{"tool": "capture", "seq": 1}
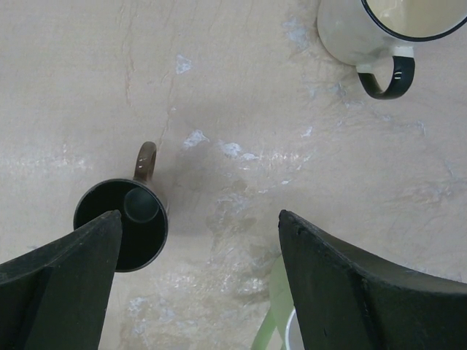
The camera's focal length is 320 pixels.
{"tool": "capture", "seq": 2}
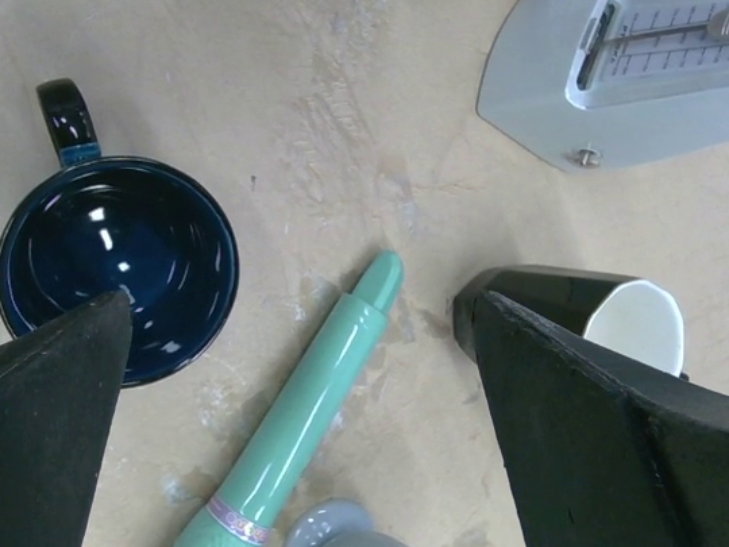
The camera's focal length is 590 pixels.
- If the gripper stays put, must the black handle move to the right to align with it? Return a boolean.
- true
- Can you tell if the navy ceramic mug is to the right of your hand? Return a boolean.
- false
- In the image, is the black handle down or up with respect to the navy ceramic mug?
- up
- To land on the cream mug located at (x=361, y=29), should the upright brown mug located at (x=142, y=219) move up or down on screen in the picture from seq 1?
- up
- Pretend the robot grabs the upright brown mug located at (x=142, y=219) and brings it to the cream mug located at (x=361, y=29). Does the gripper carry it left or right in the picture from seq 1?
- right
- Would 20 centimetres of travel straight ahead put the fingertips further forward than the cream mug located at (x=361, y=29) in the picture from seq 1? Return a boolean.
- true
